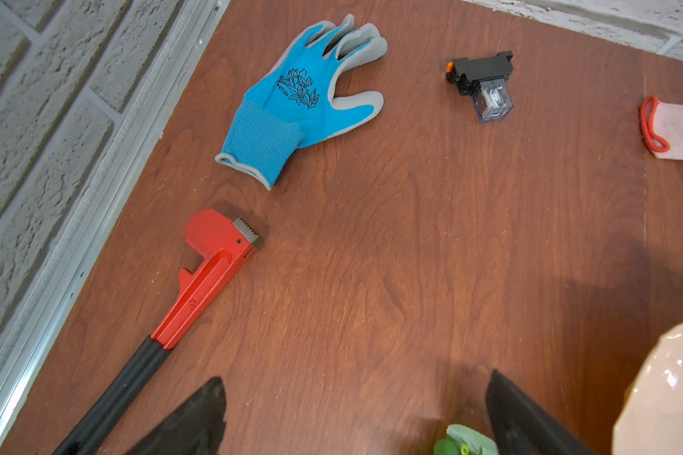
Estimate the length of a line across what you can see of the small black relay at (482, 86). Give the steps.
Real span ≈ 6.8 cm
Edge pixels: (478, 59), (488, 121)
Span in pixels = sqrt((488 - 478)^2 + (121 - 59)^2) = 63 px
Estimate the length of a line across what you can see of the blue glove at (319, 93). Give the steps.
Real span ≈ 21.5 cm
Edge pixels: (247, 173), (377, 30)
Span in pixels = sqrt((377 - 247)^2 + (173 - 30)^2) = 193 px
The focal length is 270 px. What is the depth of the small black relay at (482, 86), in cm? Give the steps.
Depth = focal length * real span / span in pixels = 270 * 6.8 / 63 = 29.1 cm
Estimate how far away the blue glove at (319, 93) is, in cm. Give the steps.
Depth = focal length * real span / span in pixels = 270 * 21.5 / 193 = 30.1 cm
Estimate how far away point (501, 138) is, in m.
0.30
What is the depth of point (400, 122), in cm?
30.2
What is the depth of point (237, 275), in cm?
25.1
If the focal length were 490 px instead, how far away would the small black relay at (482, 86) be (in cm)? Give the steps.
Depth = focal length * real span / span in pixels = 490 * 6.8 / 63 = 52.9 cm
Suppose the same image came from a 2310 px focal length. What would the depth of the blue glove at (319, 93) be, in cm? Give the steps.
Depth = focal length * real span / span in pixels = 2310 * 21.5 / 193 = 257.3 cm
